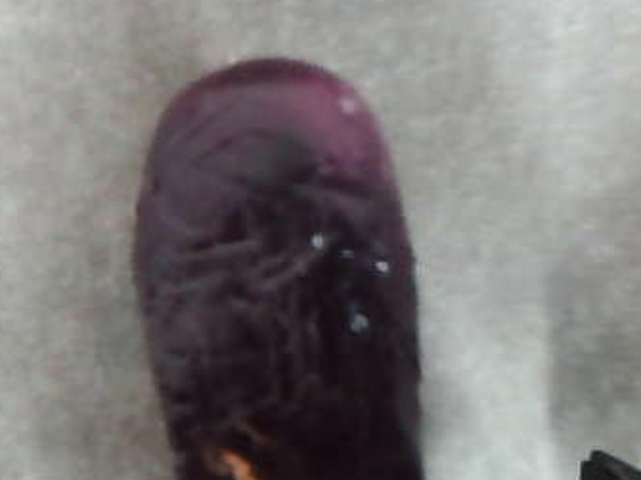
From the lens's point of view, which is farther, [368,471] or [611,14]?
[611,14]

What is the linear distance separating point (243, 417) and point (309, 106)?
43 mm

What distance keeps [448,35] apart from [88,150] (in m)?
0.07

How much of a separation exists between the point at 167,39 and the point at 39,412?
0.227 ft

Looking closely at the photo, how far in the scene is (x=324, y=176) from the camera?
11.6cm

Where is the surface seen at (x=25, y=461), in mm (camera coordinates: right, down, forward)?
(-51, 39, 147)

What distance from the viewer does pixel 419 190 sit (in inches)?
6.10

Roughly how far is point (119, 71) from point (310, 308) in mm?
67

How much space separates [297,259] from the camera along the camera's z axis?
11.3 centimetres

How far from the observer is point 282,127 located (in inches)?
4.63

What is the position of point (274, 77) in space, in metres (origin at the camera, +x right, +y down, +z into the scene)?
(-0.006, -0.022, 0.121)

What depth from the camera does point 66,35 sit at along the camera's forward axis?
0.15m

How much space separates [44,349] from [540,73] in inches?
3.92

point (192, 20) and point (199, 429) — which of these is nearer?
point (199, 429)

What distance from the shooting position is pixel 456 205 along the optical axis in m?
0.15

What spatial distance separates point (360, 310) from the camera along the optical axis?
11.4cm

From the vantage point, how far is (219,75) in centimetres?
12.3

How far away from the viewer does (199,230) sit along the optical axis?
0.379 feet

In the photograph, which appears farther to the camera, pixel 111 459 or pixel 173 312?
pixel 111 459

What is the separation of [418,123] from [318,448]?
0.07 m

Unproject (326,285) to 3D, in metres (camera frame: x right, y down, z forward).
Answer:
(0.001, 0.006, 0.113)
